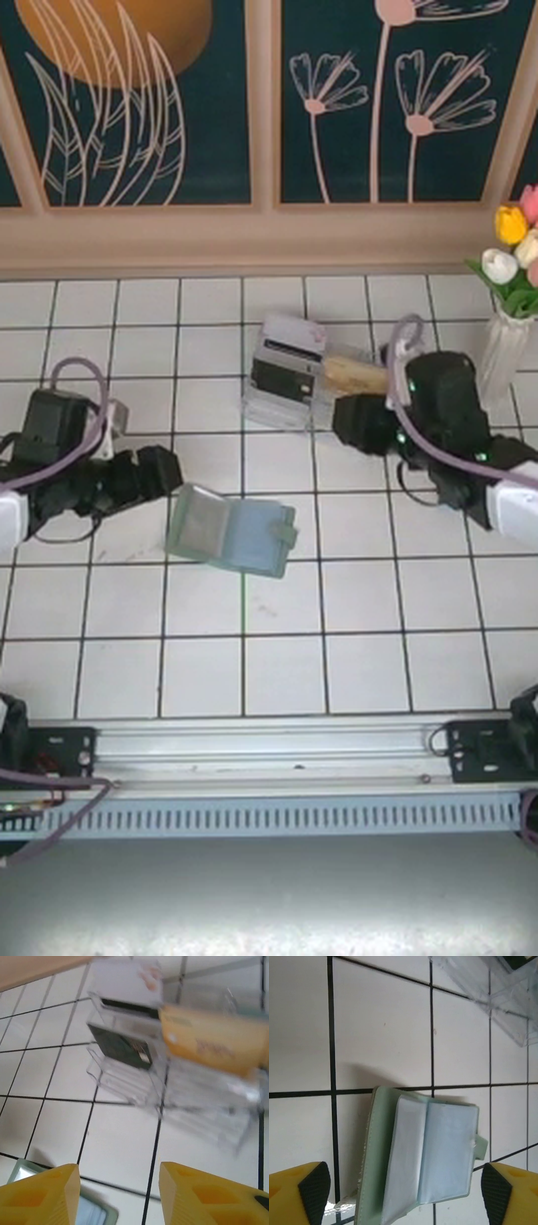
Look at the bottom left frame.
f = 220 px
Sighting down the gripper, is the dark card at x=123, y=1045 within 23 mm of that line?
Yes

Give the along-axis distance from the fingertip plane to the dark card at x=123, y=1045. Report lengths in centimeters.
17.3 cm in the pointing direction.

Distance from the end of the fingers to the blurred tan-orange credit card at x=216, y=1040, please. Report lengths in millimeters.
approx 134 mm

